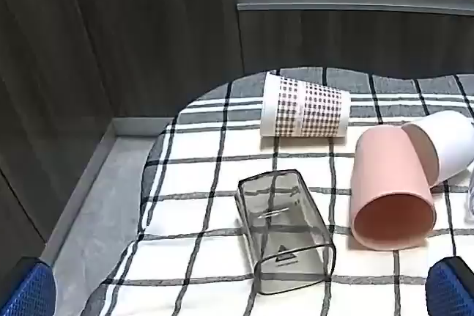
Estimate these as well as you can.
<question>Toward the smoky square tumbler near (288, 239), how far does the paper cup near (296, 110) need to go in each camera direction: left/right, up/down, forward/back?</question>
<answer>Left 1.7 centimeters, down 11.8 centimeters, back 8.6 centimeters</answer>
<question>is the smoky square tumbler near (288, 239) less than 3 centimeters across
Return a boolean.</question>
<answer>False</answer>
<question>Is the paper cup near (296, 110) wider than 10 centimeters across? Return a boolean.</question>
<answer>False</answer>
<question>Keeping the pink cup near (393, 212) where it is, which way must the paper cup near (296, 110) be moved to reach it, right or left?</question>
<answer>Right</answer>
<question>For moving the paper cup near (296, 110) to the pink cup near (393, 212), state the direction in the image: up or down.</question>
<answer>Down</answer>
